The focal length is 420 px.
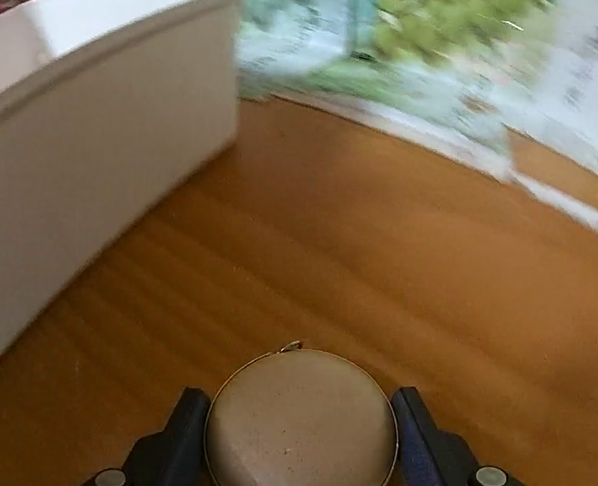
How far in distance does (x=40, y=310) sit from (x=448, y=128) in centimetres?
23.1

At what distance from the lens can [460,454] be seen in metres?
0.080

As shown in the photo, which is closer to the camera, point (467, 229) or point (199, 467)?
point (199, 467)

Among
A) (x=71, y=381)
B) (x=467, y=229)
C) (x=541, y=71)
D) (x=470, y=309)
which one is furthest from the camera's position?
(x=541, y=71)

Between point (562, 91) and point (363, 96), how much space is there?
139mm

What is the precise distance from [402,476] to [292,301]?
7.1 cm

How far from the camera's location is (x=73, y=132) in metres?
0.124

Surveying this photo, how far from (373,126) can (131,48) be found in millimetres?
144

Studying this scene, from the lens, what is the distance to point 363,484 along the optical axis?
0.091 m

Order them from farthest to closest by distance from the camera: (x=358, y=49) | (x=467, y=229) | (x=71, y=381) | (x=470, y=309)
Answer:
(x=358, y=49) → (x=467, y=229) → (x=470, y=309) → (x=71, y=381)

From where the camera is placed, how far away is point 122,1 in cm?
21.1

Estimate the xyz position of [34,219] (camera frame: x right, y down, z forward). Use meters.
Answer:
(-0.091, -0.011, 0.123)

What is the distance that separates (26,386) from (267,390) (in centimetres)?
9.2

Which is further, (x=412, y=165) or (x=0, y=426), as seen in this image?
(x=412, y=165)

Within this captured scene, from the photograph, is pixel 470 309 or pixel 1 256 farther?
pixel 470 309

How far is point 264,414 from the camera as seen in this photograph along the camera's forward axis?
0.102 meters

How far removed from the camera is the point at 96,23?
0.770ft

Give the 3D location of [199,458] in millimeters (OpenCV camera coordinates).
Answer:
(-27, 57, 99)

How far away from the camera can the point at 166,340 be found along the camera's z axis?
0.445 ft

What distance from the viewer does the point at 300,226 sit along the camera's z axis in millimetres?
174

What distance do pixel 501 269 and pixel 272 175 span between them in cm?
11.3

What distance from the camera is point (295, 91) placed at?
262 mm

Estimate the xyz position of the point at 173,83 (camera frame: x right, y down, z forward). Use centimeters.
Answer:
(-5.0, -6.6, 15.5)
